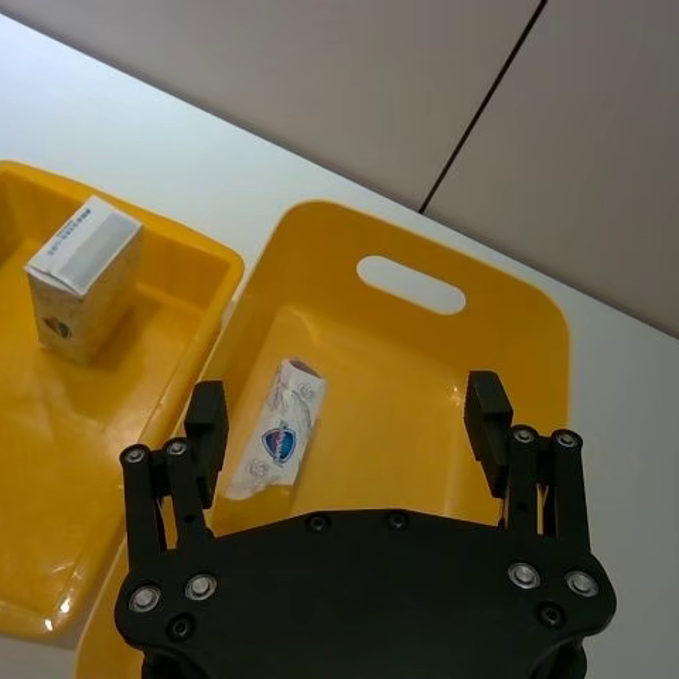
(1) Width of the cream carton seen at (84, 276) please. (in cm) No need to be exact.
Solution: 5
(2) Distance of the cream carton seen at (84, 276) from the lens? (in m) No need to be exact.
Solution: 0.29
